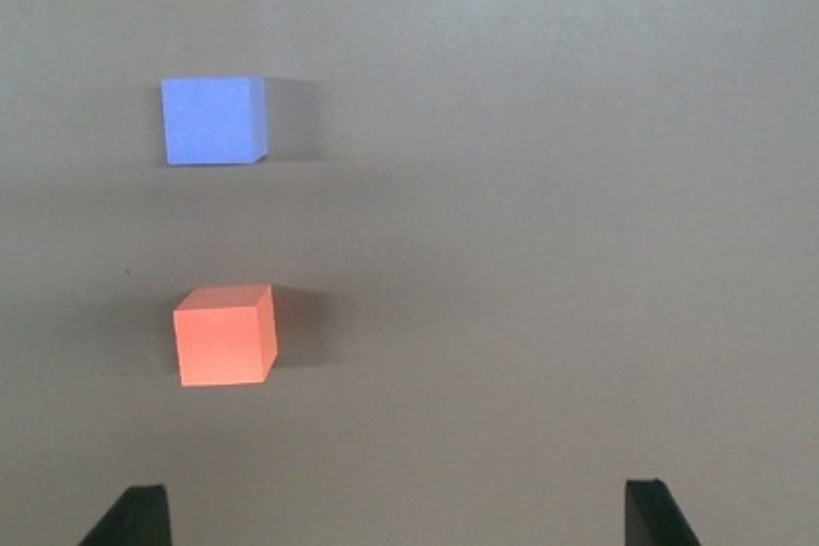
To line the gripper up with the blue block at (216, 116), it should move fifteen centimetres left and eight centimetres up.
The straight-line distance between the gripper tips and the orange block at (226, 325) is forty-four centimetres.
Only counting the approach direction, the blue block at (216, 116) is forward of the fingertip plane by thirty-nine centimetres.
